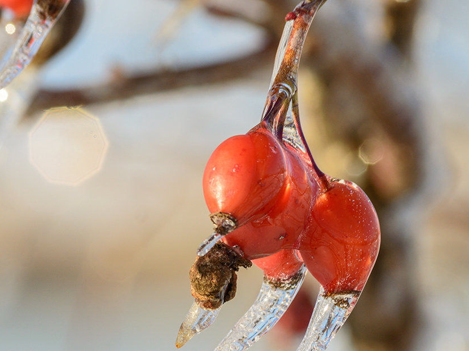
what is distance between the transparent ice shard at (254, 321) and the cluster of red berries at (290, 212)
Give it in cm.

1.3 cm.

